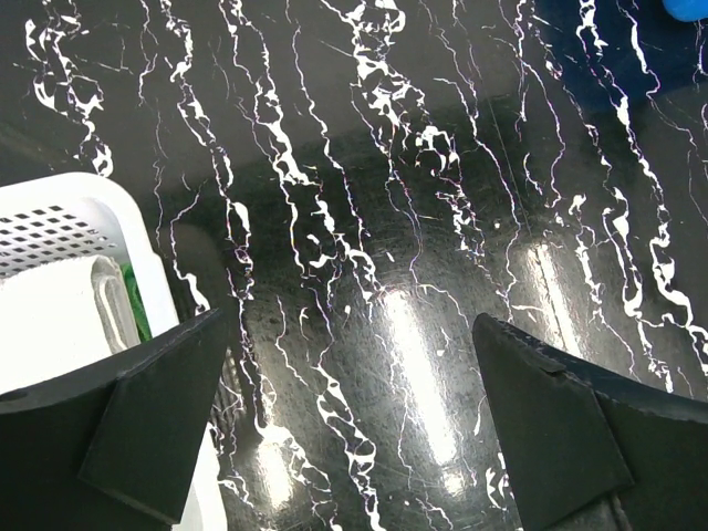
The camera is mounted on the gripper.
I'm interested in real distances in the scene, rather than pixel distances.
distance from pixel x=647, y=239 to pixel x=508, y=344 is roughly 37.1 centimeters
A straight line from pixel x=451, y=283 to pixel x=632, y=39 would be 29.9 centimeters long.
Pixel x=647, y=239 appears at a camera distance of 40.3 centimeters.
In camera coordinates, pixel x=616, y=475 has a depth of 6.9 centimeters.
Measured point to point, pixel x=153, y=470 and pixel x=648, y=278 are 44.4 centimeters apart.
